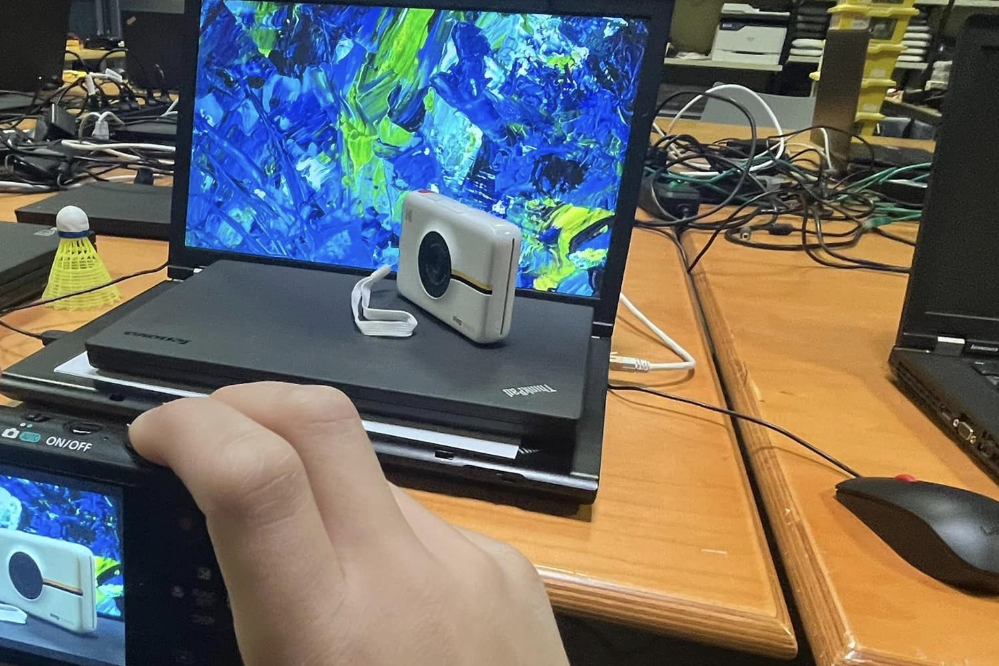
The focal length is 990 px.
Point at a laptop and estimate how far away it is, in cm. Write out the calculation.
Pixel: (393, 131)
Edges: (7, 376), (649, 120)
Size in pixels = sqrt((649 - 7)^2 + (376 - 120)^2) = 691 px
Real size: about 44.4 cm
Distance from the camera = focal length * real size / size in pixels = 990 * 44.4 / 691 = 63.6 cm
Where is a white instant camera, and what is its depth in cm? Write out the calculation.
Pixel: (459, 264)
Edges: (413, 191), (504, 338)
Size in pixels = sqrt((504 - 413)^2 + (338 - 191)^2) = 173 px
Real size: about 10.2 cm
Distance from the camera = focal length * real size / size in pixels = 990 * 10.2 / 173 = 58.4 cm
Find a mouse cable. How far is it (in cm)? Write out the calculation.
Pixel: (742, 419)
Edges: (611, 383), (862, 476)
Size in pixels = sqrt((862 - 611)^2 + (476 - 383)^2) = 268 px
Real size: about 16.1 cm
Distance from the camera = focal length * real size / size in pixels = 990 * 16.1 / 268 = 59.5 cm
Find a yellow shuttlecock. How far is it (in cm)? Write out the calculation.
Pixel: (78, 266)
Edges: (66, 206), (88, 307)
Size in pixels = sqrt((88 - 66)^2 + (307 - 206)^2) = 103 px
Real size: about 7.6 cm
Distance from the camera = focal length * real size / size in pixels = 990 * 7.6 / 103 = 73.0 cm
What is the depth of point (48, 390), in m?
0.56
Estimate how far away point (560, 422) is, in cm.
51.0
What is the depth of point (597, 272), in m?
0.64
